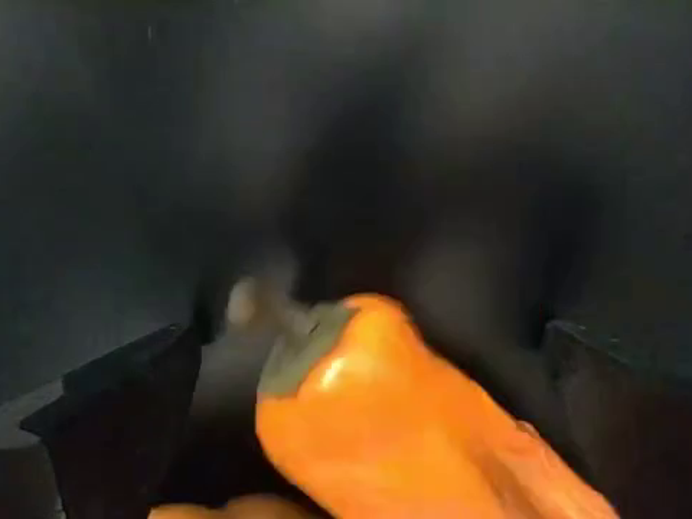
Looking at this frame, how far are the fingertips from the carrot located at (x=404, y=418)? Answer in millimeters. 22 mm
